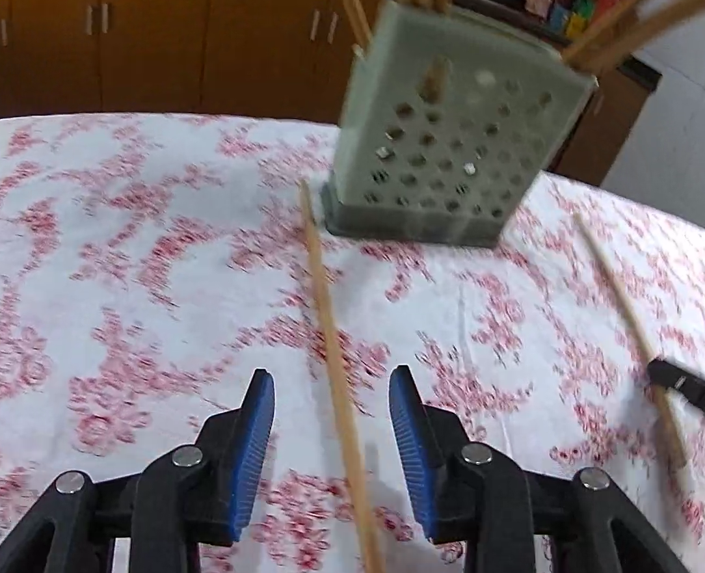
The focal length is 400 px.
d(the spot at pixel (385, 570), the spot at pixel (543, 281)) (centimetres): 22.5
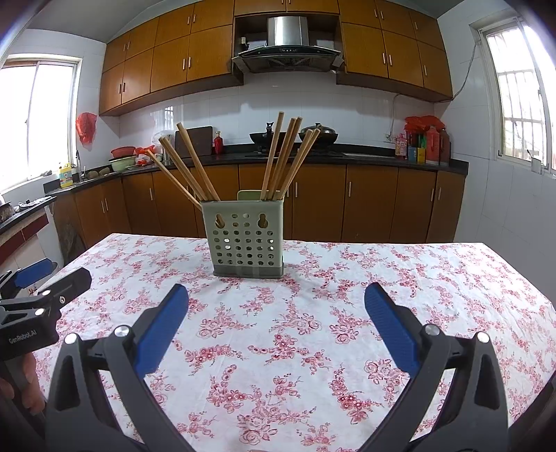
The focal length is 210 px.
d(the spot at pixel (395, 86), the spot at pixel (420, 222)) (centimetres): 124.4
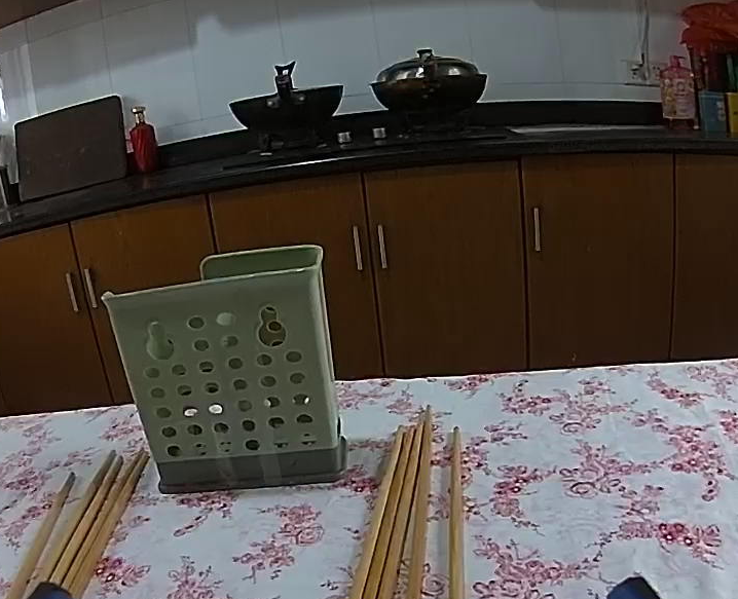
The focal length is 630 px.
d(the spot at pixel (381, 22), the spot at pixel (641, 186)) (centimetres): 97.8
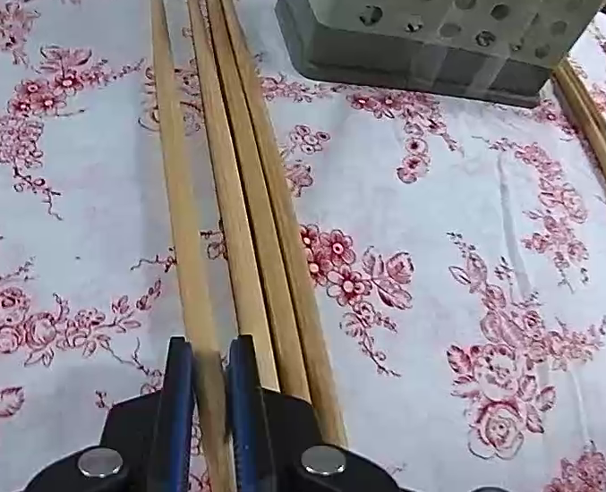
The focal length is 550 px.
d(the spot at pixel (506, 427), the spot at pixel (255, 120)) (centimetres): 12.4
